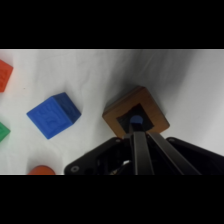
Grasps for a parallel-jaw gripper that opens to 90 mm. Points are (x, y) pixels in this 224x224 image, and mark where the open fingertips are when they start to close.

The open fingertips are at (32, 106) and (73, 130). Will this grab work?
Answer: Yes

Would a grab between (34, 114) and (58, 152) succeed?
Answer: No

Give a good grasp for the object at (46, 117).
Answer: [[41, 100], [72, 128]]

